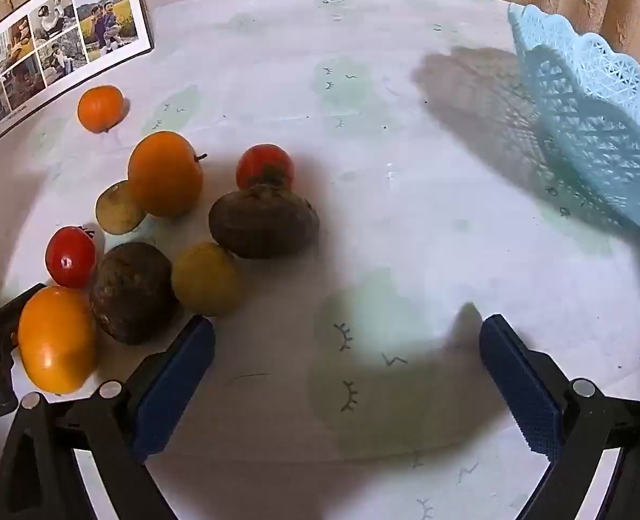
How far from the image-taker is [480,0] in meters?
0.306

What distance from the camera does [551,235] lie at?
128mm

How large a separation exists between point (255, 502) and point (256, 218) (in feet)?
0.325

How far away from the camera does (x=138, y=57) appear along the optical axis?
277 millimetres

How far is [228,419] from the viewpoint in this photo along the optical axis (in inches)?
4.04

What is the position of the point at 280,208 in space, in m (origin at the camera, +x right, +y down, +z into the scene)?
(-0.014, -0.018, 0.117)

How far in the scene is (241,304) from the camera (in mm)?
124

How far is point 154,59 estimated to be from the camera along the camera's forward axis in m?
0.264

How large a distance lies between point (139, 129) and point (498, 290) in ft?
0.779

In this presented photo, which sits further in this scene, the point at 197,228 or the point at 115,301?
the point at 197,228

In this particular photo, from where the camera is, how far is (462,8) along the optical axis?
0.296 meters

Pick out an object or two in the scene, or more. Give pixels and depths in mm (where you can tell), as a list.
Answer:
- orange fruit [164, 173]: 126 mm
- round table [401, 225]: 137 mm
- light blue lace basket [633, 133]
- red tomato [69, 257]: 118 mm
- yellow-green fruit [206, 277]: 106 mm
- orange-yellow fruit [57, 335]

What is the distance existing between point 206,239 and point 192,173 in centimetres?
3.0

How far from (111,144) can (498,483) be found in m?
0.281

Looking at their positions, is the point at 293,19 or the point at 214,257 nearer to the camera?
the point at 214,257

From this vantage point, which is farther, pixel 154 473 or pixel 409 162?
pixel 409 162

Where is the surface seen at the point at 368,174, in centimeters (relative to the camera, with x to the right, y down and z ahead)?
(2.3, -4.1, 15.4)

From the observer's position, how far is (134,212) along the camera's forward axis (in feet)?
0.455
